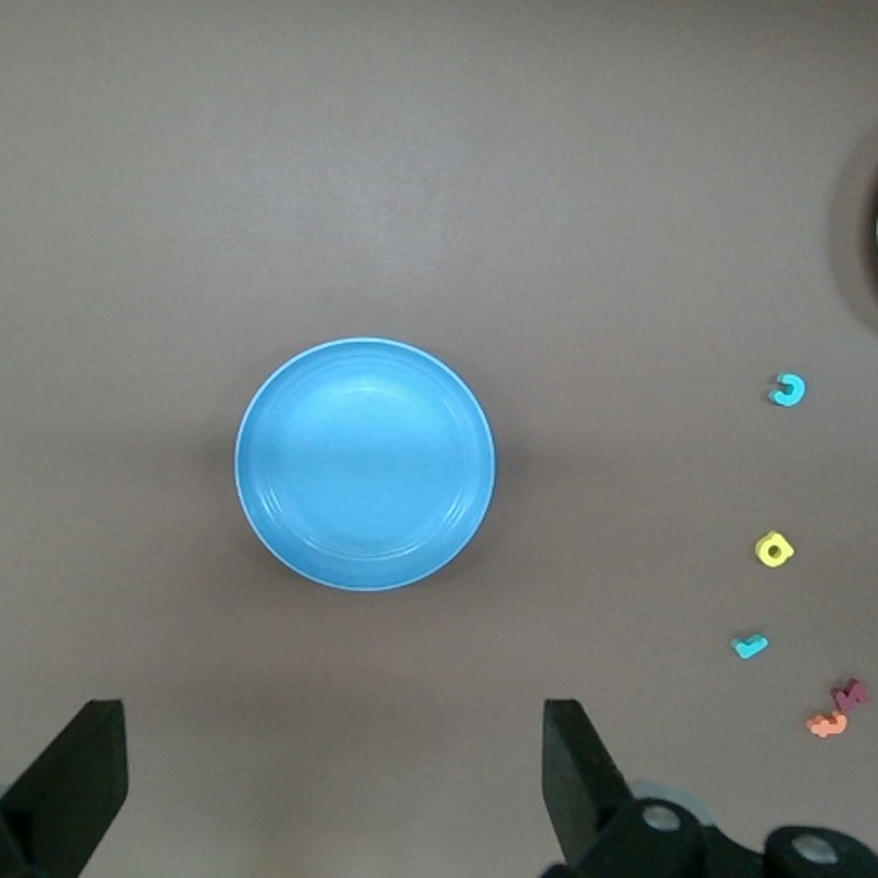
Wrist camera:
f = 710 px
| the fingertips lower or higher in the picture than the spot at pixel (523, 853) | higher |
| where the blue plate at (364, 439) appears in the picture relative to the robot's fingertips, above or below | above |
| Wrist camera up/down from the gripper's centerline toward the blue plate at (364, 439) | up |
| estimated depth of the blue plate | 55.7 cm |
